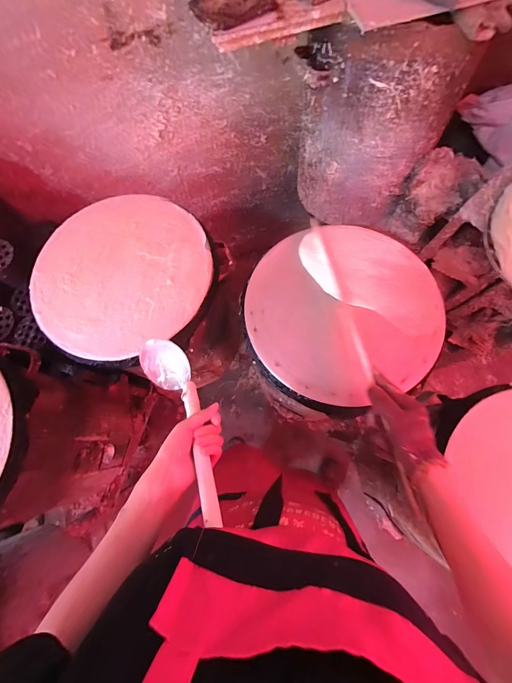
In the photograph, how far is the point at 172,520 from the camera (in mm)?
352

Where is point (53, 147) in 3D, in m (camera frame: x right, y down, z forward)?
(-0.591, -0.568, 0.870)

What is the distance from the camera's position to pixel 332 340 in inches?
21.12

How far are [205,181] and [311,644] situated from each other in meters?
1.23

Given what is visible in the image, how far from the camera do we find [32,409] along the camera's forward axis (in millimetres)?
572

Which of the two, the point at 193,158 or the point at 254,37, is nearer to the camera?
the point at 254,37

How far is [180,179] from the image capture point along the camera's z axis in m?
1.07

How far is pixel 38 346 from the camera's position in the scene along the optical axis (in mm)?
762

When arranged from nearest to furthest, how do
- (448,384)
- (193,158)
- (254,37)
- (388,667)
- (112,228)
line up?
(388,667) < (254,37) < (112,228) < (193,158) < (448,384)

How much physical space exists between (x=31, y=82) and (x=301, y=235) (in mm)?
787

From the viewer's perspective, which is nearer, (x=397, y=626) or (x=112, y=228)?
(x=397, y=626)

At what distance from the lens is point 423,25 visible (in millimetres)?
506

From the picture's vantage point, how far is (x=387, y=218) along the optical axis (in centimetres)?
89.8

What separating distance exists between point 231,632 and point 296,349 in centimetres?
40.2

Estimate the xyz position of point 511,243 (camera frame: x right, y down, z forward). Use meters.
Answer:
(0.499, -0.191, 0.582)

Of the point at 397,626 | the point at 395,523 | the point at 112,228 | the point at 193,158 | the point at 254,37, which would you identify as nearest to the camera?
the point at 397,626

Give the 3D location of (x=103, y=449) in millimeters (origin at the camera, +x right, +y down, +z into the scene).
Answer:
(-412, 292, 804)

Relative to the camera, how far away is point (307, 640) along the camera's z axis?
7.35 inches

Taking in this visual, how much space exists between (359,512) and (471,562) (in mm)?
870

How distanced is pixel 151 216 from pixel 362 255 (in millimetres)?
453

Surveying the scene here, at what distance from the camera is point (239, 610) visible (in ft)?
0.70

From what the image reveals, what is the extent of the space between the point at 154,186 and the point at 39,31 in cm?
44.2

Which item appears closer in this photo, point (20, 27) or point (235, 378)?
point (20, 27)
